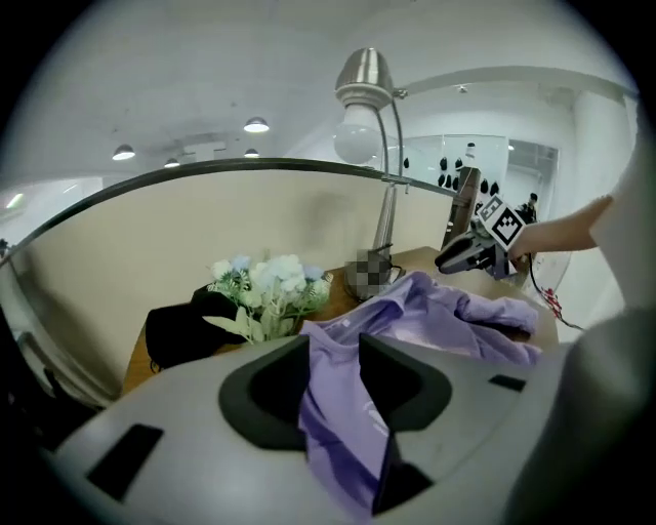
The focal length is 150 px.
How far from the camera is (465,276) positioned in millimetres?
428

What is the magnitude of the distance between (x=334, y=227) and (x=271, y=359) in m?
0.350

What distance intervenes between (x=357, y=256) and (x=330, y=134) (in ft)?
10.535

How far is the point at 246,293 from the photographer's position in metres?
0.209

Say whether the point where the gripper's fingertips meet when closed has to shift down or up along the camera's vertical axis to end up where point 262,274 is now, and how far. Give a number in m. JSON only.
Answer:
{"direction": "up", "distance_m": 0.033}

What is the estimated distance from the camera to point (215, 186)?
0.225m

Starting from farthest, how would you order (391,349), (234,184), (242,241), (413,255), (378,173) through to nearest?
1. (413,255)
2. (378,173)
3. (242,241)
4. (234,184)
5. (391,349)

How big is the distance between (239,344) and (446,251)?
0.442 meters

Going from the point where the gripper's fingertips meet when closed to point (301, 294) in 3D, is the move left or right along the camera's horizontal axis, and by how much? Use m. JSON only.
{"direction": "left", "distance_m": 0.058}

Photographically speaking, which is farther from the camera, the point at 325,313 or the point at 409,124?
the point at 409,124

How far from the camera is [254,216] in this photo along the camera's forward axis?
0.282 metres

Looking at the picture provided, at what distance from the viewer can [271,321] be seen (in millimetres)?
203

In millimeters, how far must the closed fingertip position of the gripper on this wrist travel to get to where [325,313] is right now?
185

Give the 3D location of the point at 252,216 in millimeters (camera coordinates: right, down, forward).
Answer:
(-157, -86, 280)

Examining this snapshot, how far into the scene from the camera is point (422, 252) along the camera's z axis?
1.935 feet

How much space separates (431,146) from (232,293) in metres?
4.097

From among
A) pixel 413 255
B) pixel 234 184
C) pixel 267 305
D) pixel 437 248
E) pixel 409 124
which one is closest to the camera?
pixel 267 305

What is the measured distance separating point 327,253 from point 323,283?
0.440 feet

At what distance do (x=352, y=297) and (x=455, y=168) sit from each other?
354.4 cm

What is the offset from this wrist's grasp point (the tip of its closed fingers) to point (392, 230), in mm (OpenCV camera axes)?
(117, -116, 197)

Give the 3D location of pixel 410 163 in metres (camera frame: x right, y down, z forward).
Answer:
(1.866, -2.299, 3.092)

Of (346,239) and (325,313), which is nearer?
(325,313)

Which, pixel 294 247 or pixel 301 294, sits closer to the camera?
pixel 301 294

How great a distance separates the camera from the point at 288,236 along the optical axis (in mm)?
333

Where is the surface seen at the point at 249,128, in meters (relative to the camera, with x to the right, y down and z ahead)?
(-1.783, -2.853, 2.507)

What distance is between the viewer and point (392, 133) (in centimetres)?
298.2

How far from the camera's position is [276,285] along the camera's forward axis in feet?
0.699
